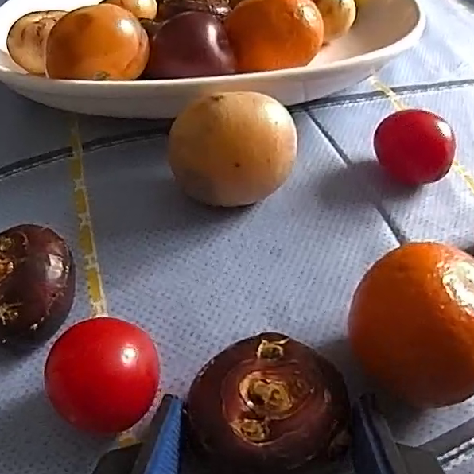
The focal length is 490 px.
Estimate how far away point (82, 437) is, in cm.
12.6
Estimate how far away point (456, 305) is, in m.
0.111
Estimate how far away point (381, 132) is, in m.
0.181
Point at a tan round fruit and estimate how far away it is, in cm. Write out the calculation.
Pixel: (231, 147)
Edge pixels: (168, 149), (297, 149)
Span in the image = 297 − 168 = 129 px
Real span ≈ 4.4 cm
Depth = focal length × real span ÷ span in the image = 490 × 4.4 ÷ 129 = 16.7 cm
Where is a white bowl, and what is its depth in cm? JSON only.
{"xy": [378, 56], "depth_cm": 18.7}
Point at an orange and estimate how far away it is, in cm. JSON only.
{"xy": [428, 323], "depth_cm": 11.1}
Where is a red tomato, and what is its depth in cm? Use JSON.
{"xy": [413, 145], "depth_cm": 17.5}
